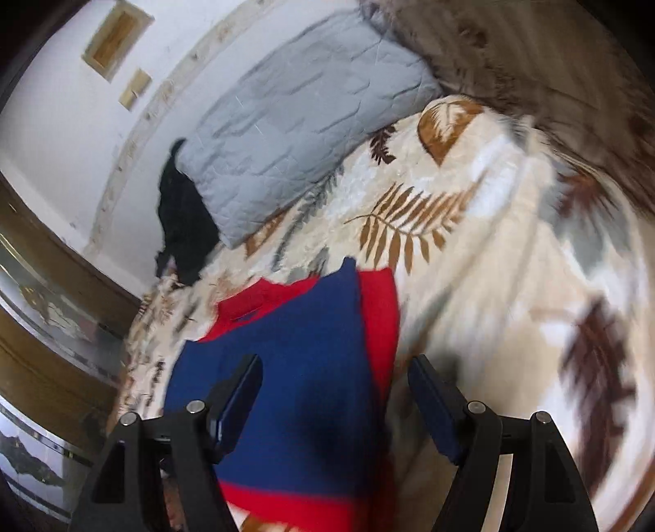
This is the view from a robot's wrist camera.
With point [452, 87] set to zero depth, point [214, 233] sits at 13.8 inches.
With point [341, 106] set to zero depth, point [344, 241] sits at -2.1 inches.
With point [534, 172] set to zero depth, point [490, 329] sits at -0.8 inches.
